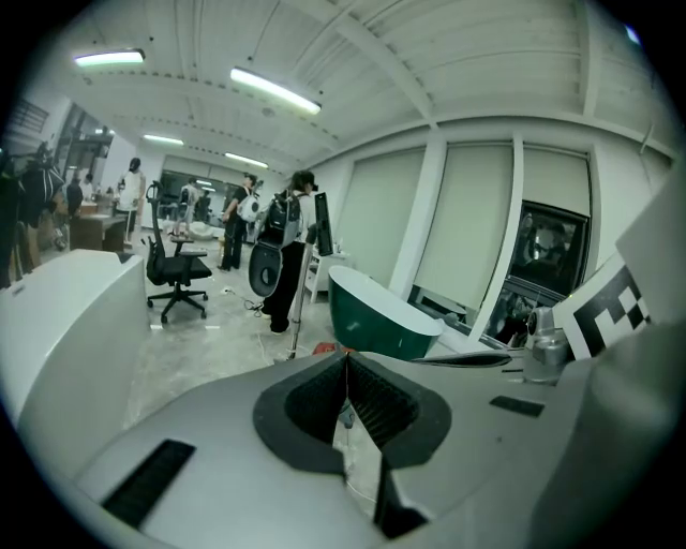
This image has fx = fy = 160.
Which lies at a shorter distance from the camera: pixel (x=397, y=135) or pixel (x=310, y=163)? pixel (x=397, y=135)
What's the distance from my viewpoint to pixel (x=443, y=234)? 1.64 m
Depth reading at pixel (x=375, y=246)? 2.37 m
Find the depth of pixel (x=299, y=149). 3.38 m
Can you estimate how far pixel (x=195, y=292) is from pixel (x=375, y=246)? 2.36 m
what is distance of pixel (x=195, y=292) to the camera 1.36 m
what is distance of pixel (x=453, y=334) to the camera 1.38 m
